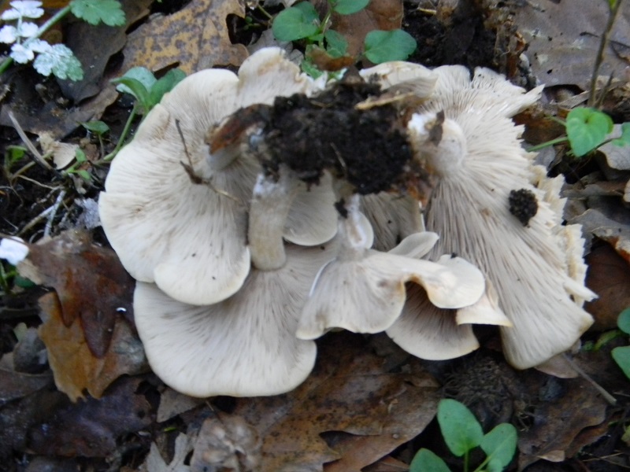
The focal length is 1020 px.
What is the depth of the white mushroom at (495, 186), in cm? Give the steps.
Endpoints: (464, 65), (533, 367)
Physical size ~ 15.9 cm
Size in the image = sqrt((533 - 464)**2 + (367 - 65)**2) = 310 px
Depth = focal length * physical size / size in the image = 1020 * 15.9 / 310 = 52.3 cm
